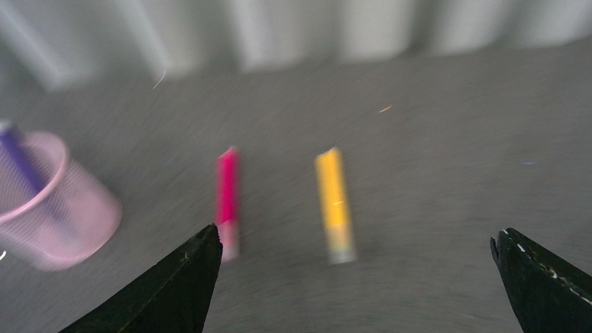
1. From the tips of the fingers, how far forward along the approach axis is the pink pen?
The gripper's remaining advance to be level with the pink pen is 0.210 meters.
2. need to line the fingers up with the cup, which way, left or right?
Measured against the claw, the cup lies left.
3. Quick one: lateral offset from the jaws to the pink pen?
For the fingers to line up with the pink pen, the hand should shift 0.102 meters left.
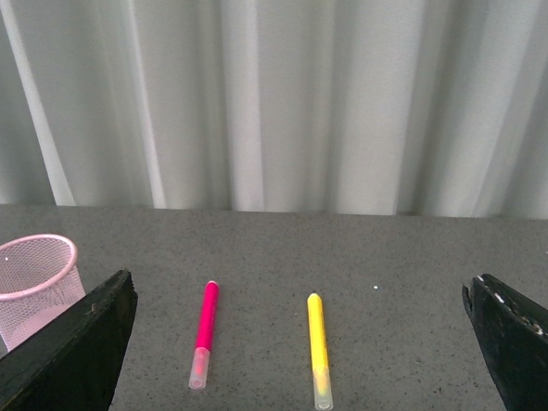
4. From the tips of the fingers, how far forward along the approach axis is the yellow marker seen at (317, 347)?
The gripper's remaining advance to be level with the yellow marker seen at (317, 347) is 0.206 meters.
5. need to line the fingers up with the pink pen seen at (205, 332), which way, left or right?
Measured against the claw, the pink pen seen at (205, 332) lies left.
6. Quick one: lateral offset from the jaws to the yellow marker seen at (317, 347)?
For the fingers to line up with the yellow marker seen at (317, 347), the hand should shift 0.048 meters right.
